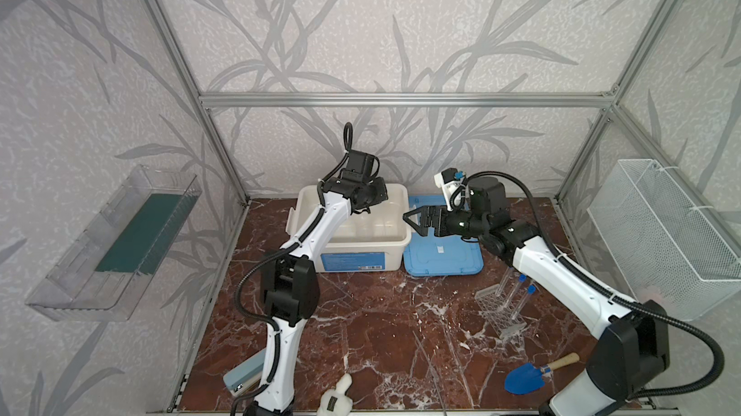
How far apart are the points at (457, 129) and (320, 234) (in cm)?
65.4
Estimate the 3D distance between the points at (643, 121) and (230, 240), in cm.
131.1
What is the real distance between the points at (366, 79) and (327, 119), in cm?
17.8
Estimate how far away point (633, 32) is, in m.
0.851
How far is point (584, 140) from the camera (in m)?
1.099
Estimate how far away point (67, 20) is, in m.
0.596
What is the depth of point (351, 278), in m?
1.022
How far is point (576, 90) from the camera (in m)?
0.970
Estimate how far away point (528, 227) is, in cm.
60.5
